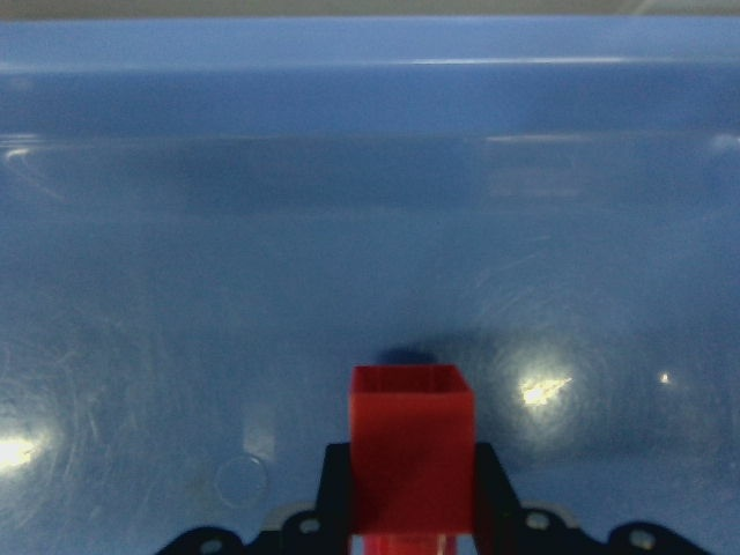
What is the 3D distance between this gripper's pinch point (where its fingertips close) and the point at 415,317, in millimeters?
47

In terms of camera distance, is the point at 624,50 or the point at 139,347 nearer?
the point at 624,50

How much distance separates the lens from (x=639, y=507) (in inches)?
6.81

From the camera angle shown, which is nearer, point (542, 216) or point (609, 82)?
point (609, 82)

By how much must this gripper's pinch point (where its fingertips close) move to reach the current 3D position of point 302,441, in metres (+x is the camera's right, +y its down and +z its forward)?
(-0.035, -0.007, 0.008)

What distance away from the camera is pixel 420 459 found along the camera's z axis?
0.462 feet

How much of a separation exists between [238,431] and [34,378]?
0.065m

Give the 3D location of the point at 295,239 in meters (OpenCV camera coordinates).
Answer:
(-0.025, -0.012, 0.170)

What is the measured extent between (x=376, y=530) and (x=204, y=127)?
12.7 cm

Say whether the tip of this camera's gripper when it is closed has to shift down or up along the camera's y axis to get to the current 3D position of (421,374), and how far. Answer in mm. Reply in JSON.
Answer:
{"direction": "up", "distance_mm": 30}

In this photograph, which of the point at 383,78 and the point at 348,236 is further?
the point at 348,236

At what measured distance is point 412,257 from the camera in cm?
17.2

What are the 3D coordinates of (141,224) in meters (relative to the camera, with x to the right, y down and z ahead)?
(-0.073, -0.016, 0.168)

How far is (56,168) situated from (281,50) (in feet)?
0.273

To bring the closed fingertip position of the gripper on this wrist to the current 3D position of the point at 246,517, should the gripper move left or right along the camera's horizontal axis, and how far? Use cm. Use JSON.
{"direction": "left", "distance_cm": 5.2}

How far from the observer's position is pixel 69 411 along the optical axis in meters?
0.166

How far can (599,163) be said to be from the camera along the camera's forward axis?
0.175m

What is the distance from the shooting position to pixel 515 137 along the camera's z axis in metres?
0.174

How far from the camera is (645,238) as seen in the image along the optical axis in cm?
17.5

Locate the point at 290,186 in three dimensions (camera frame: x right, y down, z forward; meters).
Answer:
(-0.027, -0.029, 0.170)

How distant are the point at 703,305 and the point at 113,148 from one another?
19.7 centimetres

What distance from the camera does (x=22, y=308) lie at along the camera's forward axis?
166 millimetres

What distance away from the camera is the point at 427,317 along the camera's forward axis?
0.171m

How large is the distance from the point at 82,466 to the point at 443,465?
0.112 meters

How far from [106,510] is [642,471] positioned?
0.559 ft
